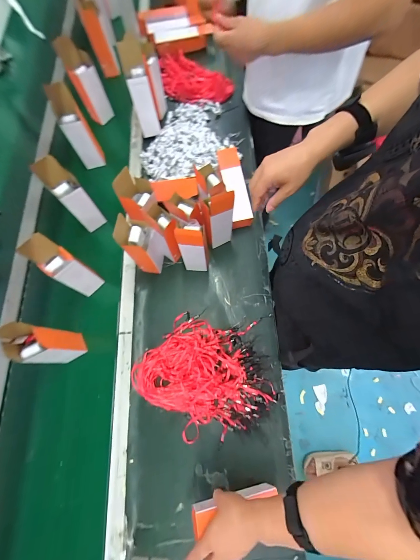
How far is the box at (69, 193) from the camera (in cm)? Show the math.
Edges: (38, 159), (102, 225)
True size ≈ 26.3 cm
Size in the image = √((102 - 38)² + (225 - 159)²) = 92 px
Focal length ≈ 240 px
Depth = focal length × true size / size in the image = 240 × 26.3 / 92 = 68.6 cm
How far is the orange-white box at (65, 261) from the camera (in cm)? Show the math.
Edges: (26, 240), (95, 292)
True size ≈ 22.4 cm
Size in the image = √((95 - 26)² + (292 - 240)²) = 86 px
Depth = focal length × true size / size in the image = 240 × 22.4 / 86 = 62.5 cm
